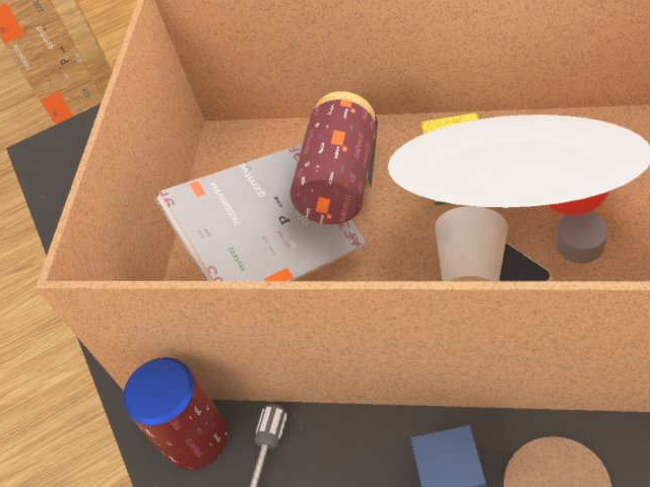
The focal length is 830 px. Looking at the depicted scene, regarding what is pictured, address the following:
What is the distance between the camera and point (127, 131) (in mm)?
869

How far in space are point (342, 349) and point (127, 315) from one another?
19.2cm

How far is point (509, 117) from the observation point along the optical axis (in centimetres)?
90.9

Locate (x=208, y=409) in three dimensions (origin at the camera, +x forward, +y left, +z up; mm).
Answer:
(780, 109, -156)

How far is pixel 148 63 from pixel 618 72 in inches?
21.00

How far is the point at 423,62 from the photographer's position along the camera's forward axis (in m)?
0.972

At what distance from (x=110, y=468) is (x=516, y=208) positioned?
1.020 m

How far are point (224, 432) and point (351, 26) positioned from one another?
1.531ft

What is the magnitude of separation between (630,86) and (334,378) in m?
0.500

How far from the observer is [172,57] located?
990mm

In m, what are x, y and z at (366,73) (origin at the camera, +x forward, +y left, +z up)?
(0.997, -0.049, 0.204)

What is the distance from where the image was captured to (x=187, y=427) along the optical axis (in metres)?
0.752

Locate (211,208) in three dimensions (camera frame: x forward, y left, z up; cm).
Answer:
(82.2, 11.2, 3.5)

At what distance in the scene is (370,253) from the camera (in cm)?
93.4

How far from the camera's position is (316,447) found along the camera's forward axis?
816 mm

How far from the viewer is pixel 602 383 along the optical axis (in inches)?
29.13

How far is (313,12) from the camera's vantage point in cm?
92.9

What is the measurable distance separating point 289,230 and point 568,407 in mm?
326
